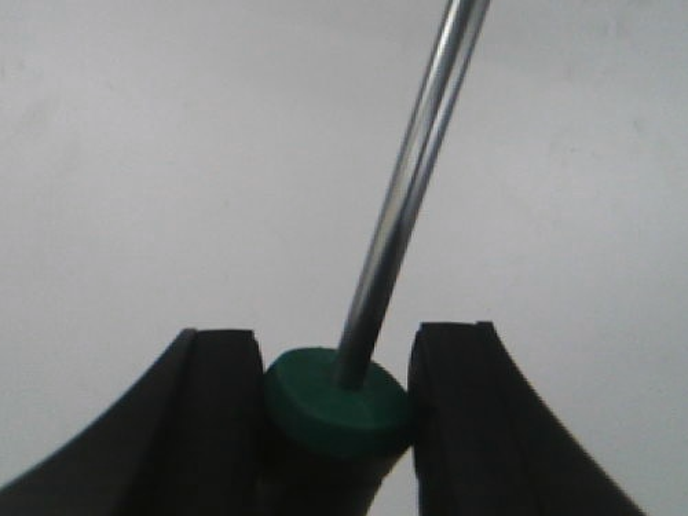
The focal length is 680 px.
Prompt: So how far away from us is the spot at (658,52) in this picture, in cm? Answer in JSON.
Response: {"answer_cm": 43.0}

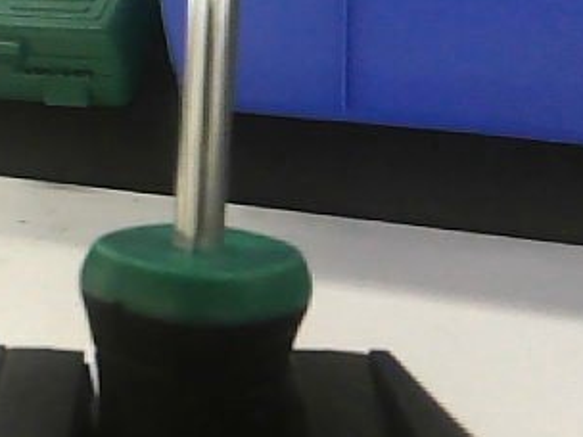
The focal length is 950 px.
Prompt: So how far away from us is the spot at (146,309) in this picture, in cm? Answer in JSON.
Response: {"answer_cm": 9.3}

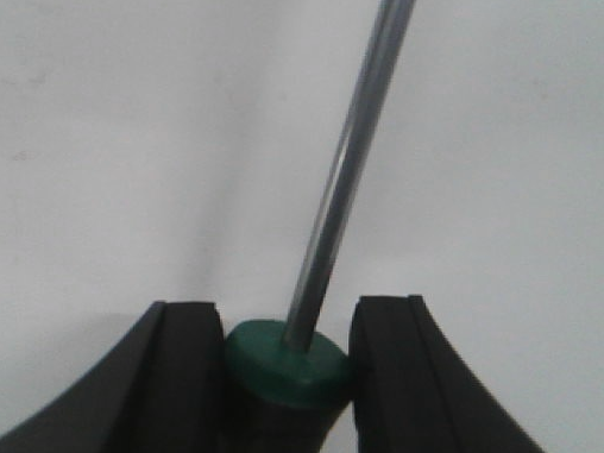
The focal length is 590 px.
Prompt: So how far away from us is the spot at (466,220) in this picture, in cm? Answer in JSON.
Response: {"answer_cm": 15.6}

